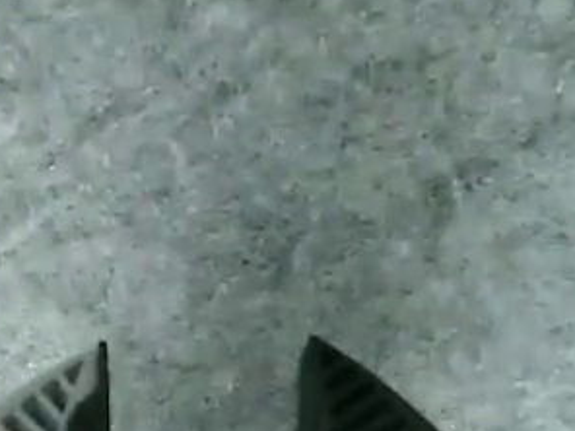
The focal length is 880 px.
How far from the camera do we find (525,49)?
17.5 cm

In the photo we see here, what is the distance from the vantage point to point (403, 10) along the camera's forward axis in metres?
0.167

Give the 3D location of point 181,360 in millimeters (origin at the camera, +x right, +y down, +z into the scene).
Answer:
(-25, 34, 203)

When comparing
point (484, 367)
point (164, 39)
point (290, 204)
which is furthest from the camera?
point (484, 367)

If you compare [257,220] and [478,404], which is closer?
[257,220]

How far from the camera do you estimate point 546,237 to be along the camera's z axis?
200 millimetres

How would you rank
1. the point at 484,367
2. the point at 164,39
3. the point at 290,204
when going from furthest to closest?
1. the point at 484,367
2. the point at 290,204
3. the point at 164,39

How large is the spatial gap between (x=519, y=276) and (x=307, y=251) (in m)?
0.050

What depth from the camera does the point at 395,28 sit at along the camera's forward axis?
16.8 centimetres

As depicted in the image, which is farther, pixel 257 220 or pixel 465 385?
pixel 465 385

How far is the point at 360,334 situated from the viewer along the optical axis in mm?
207

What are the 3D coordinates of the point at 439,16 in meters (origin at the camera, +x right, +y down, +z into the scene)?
(0.028, -0.037, 0.168)

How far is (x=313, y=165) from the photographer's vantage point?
0.594ft

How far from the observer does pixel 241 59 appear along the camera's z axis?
0.545 feet

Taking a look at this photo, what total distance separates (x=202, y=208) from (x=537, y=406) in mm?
105

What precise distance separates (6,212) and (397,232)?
8.3 cm

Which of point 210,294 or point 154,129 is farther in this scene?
point 210,294

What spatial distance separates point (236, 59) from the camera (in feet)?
0.544

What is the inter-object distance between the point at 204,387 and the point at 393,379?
4.6 centimetres

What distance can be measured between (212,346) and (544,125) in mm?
86

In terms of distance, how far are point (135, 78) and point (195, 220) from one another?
0.112ft

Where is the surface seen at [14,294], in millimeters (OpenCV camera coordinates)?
(-59, 17, 185)

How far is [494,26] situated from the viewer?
17.1cm
